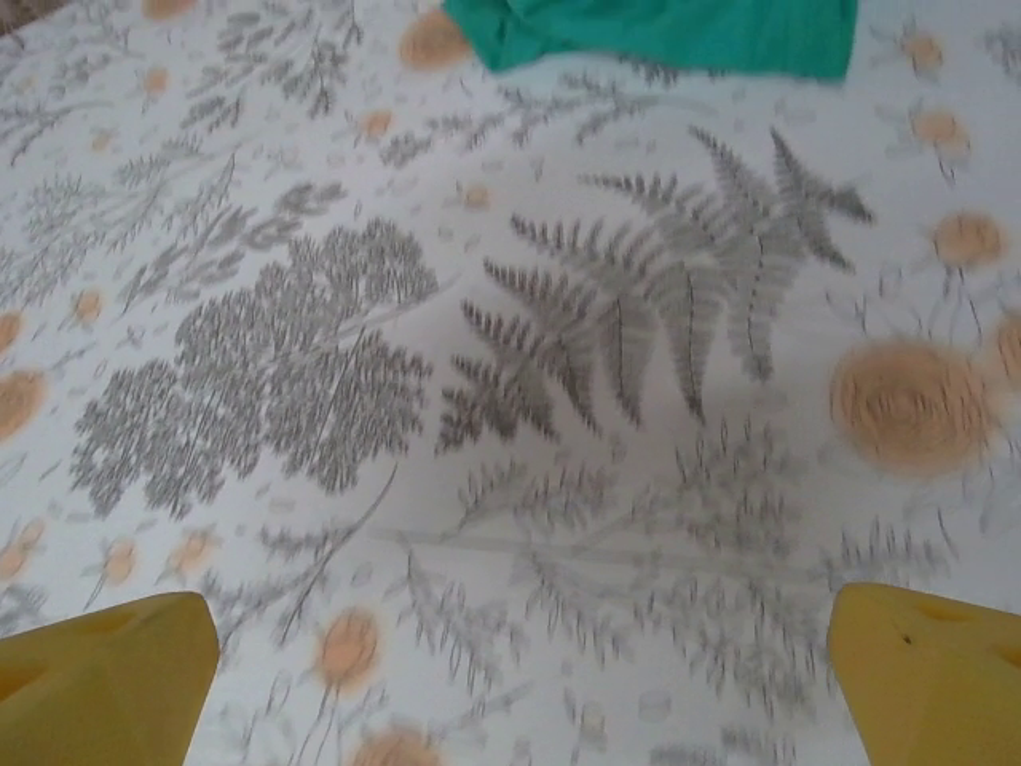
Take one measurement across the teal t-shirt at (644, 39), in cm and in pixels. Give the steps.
True span ≈ 14.6 cm
Edges: (468, 39), (852, 39)
Span in pixels = 852 − 468 = 384 px
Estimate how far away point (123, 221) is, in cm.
27.9
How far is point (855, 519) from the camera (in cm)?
16.3
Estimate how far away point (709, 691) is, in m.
0.156
